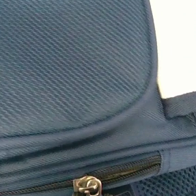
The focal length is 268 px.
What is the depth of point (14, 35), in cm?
12.0
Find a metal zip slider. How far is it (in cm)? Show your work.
Position in the image: (87, 186)
Edges: (73, 186), (102, 186)
Span in the image = 102 - 73 = 29 px
Physical span ≈ 1.3 cm
Depth = focal length * physical span / span in the image = 268 * 1.3 / 29 = 12.0 cm
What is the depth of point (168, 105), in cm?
14.1
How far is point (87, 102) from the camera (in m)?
0.124
